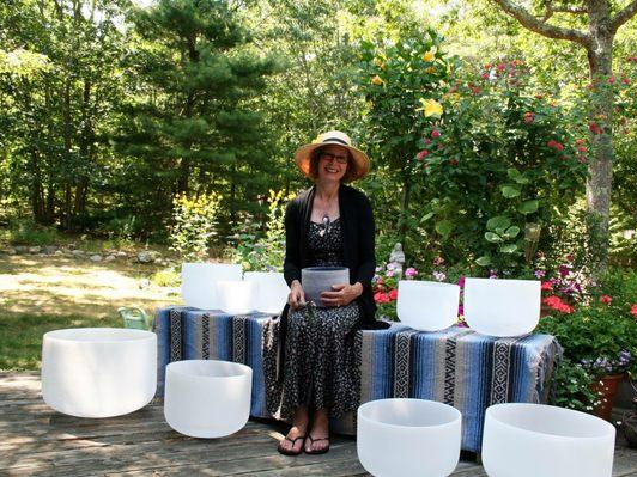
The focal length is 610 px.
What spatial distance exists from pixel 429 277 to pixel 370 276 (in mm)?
1392

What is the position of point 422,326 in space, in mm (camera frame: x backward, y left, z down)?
(-2191, -372, 319)

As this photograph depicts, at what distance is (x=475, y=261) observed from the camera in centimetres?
328

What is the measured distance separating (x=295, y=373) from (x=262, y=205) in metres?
9.13

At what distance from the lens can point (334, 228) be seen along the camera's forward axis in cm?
233

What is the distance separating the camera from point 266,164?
1098 centimetres

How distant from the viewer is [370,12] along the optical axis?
390 inches

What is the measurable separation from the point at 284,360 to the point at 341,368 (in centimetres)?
21

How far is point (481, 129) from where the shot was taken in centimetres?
347

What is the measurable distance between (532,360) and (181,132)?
844 cm

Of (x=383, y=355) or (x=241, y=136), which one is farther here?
(x=241, y=136)

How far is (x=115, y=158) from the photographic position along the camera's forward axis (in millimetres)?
11648

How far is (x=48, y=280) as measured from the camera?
6345 millimetres

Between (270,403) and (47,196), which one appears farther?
(47,196)

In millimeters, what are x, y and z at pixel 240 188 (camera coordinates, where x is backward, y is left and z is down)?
(-11534, 1483, -951)

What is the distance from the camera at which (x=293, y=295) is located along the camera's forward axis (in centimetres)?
218

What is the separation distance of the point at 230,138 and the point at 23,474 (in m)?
9.04

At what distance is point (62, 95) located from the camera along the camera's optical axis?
10.5 meters

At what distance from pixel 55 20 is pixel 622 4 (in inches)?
323

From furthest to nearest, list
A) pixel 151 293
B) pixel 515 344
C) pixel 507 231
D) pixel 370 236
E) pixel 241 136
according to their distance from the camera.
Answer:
pixel 241 136, pixel 151 293, pixel 507 231, pixel 370 236, pixel 515 344

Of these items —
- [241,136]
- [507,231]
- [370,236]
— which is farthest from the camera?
[241,136]

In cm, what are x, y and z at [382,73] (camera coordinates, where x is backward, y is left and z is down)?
(-378, -40, -103)

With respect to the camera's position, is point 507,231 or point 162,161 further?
point 162,161
